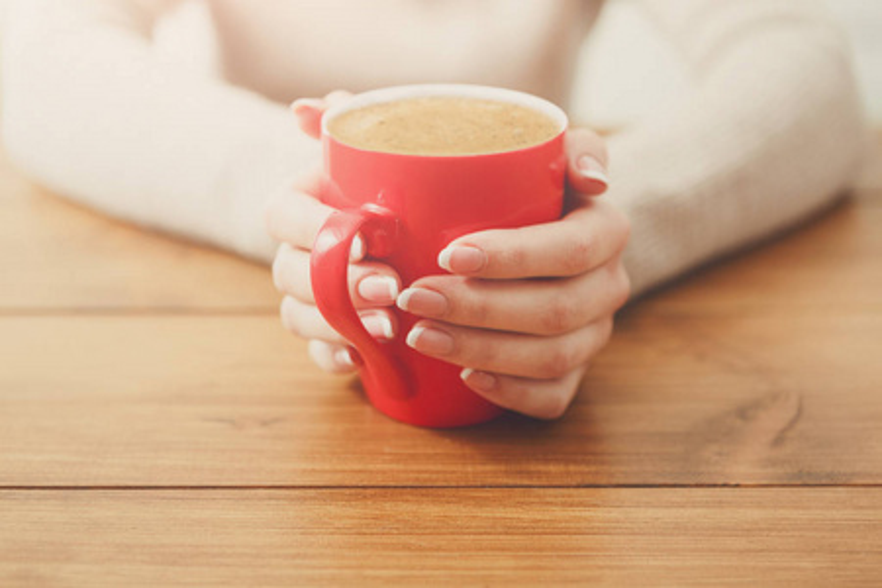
The straight-line distance between point (242, 271) and the mug handle at (338, 287) is 19.2cm.
Between the red mug at (418, 238) and point (195, 245), the distance is 22.3cm.
The range from the camera to the red mug at (418, 238) is 44.5cm.
